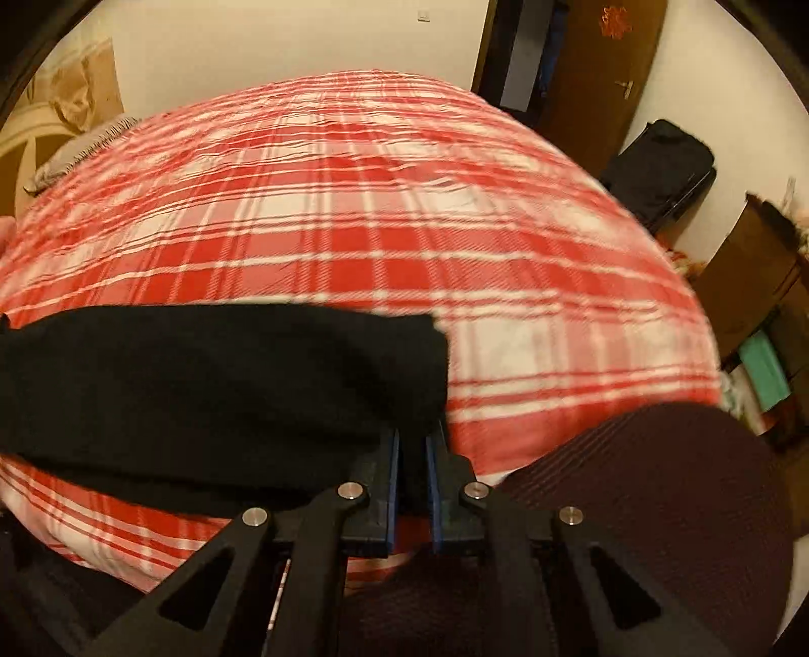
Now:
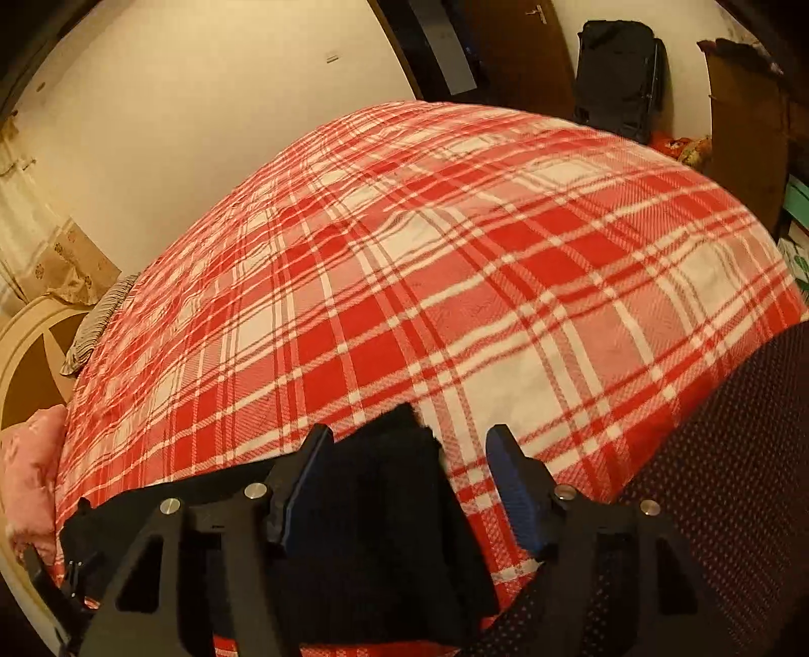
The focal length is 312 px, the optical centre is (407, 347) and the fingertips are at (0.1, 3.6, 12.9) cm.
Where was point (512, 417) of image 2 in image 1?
[503, 360]
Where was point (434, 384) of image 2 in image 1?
[451, 312]
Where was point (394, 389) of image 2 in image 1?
[417, 303]
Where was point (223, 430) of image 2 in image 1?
[222, 279]
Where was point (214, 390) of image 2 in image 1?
[219, 241]
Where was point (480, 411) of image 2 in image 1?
[482, 346]
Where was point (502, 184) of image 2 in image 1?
[537, 204]
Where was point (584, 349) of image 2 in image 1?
[565, 340]
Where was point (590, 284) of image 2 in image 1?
[579, 302]
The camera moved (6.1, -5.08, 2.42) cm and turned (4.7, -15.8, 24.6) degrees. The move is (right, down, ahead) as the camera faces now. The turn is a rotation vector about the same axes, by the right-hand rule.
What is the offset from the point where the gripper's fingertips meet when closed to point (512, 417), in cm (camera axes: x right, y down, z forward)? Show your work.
Match in image 1: (503, 360)
Lens distortion: small
Without the rotation = (503, 360) rotated by (-4.7, 15.8, -24.6) degrees = (608, 322)
Parallax in x = 608 - 512 = 96 px
Pixels from centre = 608 - 407 = 201 px
Depth = (focal length * move right - pixels from centre * move ahead) / parallax = (312 * 6.1 - 201 * 2.42) / 96 = (1903.2 - 486.42) / 96 = 1416.78 / 96 = 14.8 cm
Right of the camera ~ 5.3 cm
Down from the camera ~ 3.5 cm
Offset = (right, down, depth) - fingertips = (5.3, 3.5, 14.8) - (0.1, 3.6, 12.9) = (5.2, -0.1, 1.9) cm
Would the fingertips close on that exact spot? no
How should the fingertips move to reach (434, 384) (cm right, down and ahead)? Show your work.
Match in image 1: (451, 312)
Lens distortion: small
Without the rotation = (451, 312) rotated by (-4.7, 15.8, -24.6) degrees = (526, 300)
Parallax in x = 526 - 434 = 92 px
Pixels from centre = 526 - 407 = 119 px
Depth = (focal length * move right - pixels from centre * move ahead) / parallax = (312 * 6.1 - 119 * 2.42) / 92 = (1903.2 - 287.98) / 92 = 1615.22 / 92 = 17.6 cm
Right of the camera = (x - centre x) * depth / focal length = (434 - 407) * 17.6 / 312 = 1.5 cm
Down from the camera = (y - centre y) * depth / focal length = (384 - 347) * 17.6 / 312 = 2.1 cm
Offset = (right, down, depth) - fingertips = (1.5, 2.1, 17.6) - (0.1, 3.6, 12.9) = (1.4, -1.5, 4.7) cm
Would the fingertips close on that exact spot? no
